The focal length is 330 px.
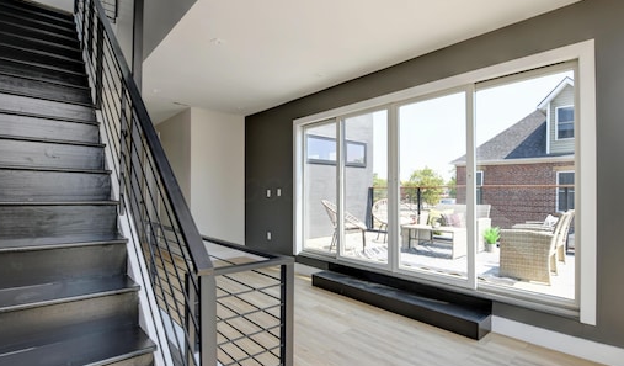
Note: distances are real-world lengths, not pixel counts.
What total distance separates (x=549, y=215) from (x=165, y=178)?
111 inches

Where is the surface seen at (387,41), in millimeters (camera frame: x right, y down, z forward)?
(663, -1237, 2937)

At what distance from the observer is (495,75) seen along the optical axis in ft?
9.16

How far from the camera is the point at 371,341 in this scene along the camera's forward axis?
100 inches

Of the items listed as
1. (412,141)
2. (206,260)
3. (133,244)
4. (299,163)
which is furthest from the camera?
(299,163)

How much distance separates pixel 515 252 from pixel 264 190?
12.2 feet

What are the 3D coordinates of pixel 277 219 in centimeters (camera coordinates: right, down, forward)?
(-52, 58, 518)

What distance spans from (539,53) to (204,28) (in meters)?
2.64

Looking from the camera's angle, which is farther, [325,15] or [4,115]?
[325,15]

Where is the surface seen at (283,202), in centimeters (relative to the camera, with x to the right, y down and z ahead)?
(-42, 30, 509)

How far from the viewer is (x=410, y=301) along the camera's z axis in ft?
9.96

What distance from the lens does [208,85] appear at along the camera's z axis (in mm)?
4250

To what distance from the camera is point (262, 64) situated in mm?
3502

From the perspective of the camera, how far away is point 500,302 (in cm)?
269

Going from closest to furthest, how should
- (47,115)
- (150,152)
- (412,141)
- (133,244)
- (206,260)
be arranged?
1. (206,260)
2. (150,152)
3. (133,244)
4. (47,115)
5. (412,141)

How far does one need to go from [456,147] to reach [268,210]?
314cm

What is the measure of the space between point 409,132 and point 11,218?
3196mm

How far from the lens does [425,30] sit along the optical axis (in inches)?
108

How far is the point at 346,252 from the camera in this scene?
4241 mm

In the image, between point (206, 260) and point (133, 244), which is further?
point (133, 244)

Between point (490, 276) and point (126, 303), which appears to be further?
point (490, 276)

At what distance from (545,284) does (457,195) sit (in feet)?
3.23

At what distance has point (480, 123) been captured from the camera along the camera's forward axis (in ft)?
9.69
